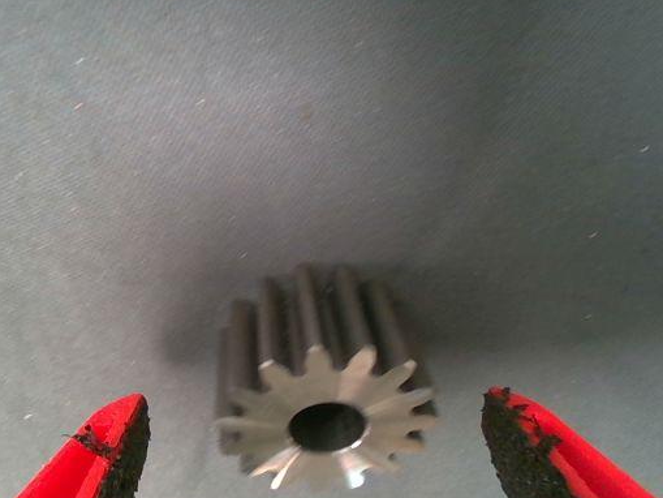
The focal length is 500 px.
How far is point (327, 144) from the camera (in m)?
0.088
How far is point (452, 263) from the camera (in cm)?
10.3
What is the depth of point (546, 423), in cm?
7.8
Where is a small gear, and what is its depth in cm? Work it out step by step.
Position in the image: (315, 424)
Opposite edges: (326, 284), (326, 486)
Apparent size = 486 - 284 = 202 px
Actual size ≈ 4.1 cm
Depth = focal length · actual size / apparent size = 500 · 4.1 / 202 = 10.1 cm
